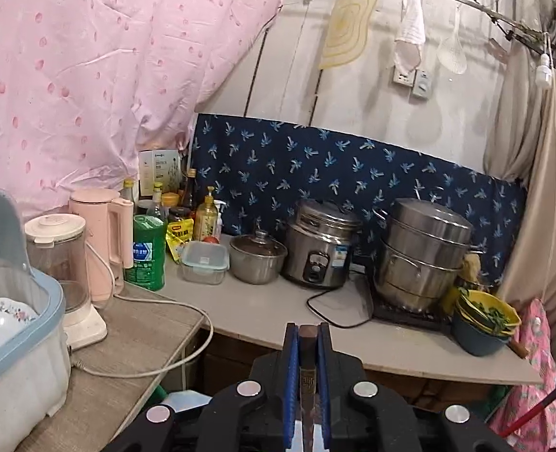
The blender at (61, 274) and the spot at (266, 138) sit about 0.894 meters from each other.
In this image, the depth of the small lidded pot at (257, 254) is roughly 0.895 meters.
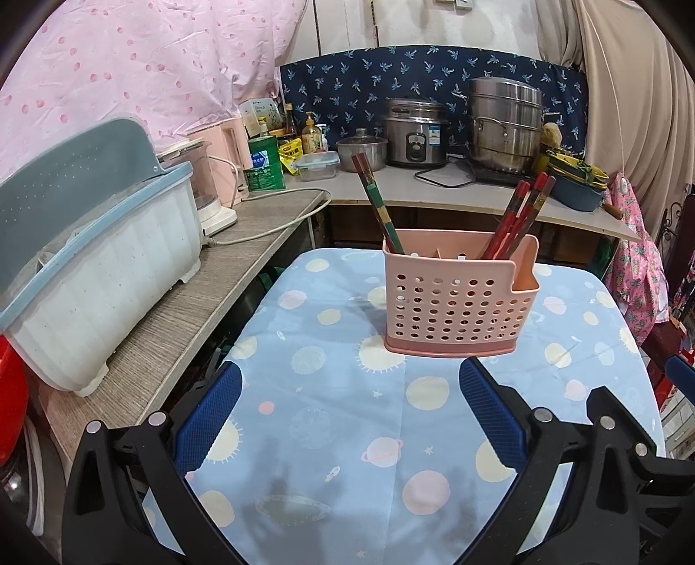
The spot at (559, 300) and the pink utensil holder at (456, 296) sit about 0.276 meters from each other.
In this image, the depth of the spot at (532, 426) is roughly 0.058 meters.
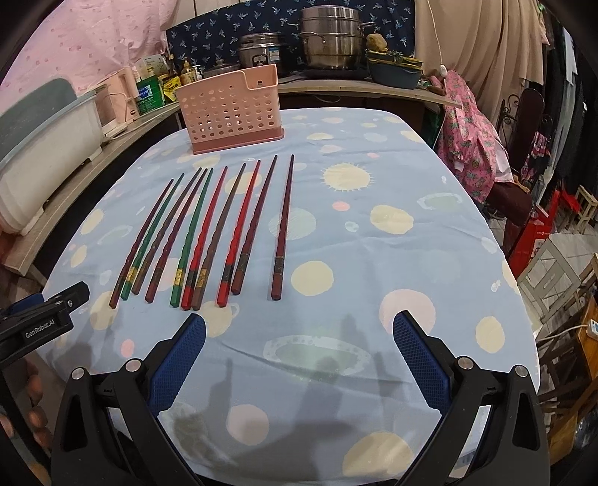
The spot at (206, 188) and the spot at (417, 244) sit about 0.277 meters from each other.
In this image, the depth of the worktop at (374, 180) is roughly 0.280 meters.
